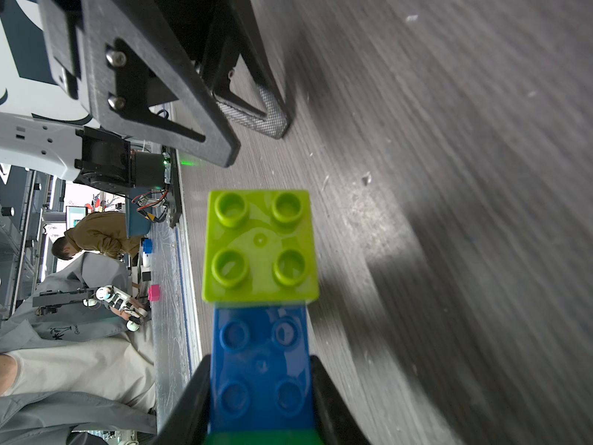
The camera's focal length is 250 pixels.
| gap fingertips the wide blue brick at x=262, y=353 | 2.6 cm |
